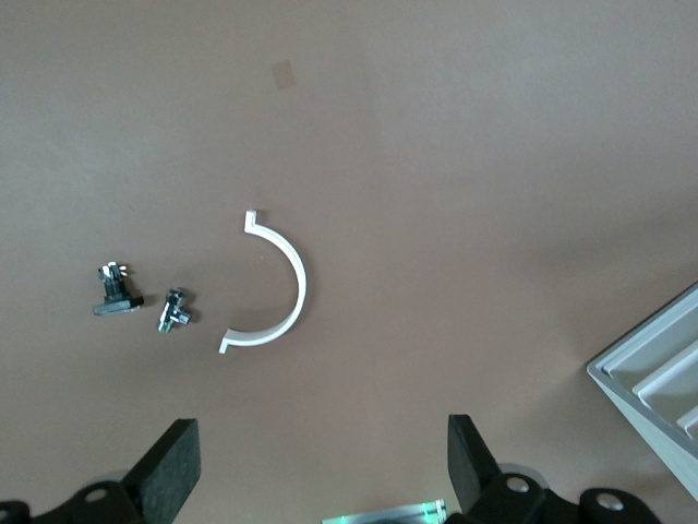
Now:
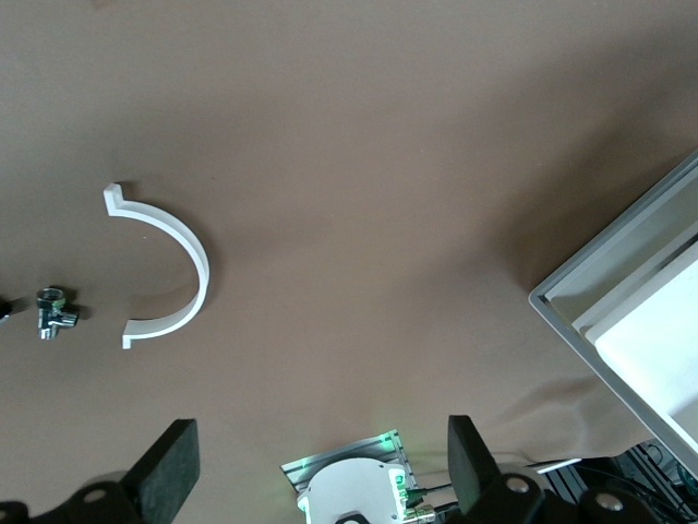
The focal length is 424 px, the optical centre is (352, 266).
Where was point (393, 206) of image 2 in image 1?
[467, 260]
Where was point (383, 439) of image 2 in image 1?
[428, 511]
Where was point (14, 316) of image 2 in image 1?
[144, 308]
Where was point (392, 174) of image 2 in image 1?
[469, 232]
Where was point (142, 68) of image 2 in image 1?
[296, 129]
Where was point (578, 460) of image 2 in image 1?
out of view
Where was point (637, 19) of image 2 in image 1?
[678, 132]
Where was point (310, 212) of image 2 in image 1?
[398, 255]
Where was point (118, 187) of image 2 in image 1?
[254, 213]
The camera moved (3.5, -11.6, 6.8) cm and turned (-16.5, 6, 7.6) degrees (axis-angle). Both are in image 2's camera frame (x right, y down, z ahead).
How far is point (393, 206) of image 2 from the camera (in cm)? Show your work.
In image 1: (467, 260)
Lens distortion: small
Corrected for the turn = (467, 260) rotated by (16.5, -6, -7.6) degrees = (415, 123)
Disparity in y = 123 - 206 = -83 px
Pixels from centre = 123 - 266 = -143 px
Depth = (focal length × move down - pixels from centre × move ahead) / disparity = (424 × (-11.6) - (-143) × 6.8) / (-83) = (-4918.4 - (-972.4)) / (-83) = -3946 / (-83) = 47.5 cm
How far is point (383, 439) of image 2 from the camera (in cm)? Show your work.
In image 1: (428, 511)
Lens distortion: small
Corrected for the turn = (428, 511) rotated by (16.5, -6, -7.6) degrees = (397, 358)
Disparity in y = 358 - 439 = -81 px
Pixels from centre = 358 - 266 = 92 px
Depth = (focal length × move down - pixels from centre × move ahead) / disparity = (424 × (-11.6) - 92 × 6.8) / (-81) = (-4918.4 - 625.6) / (-81) = -5544 / (-81) = 68.4 cm
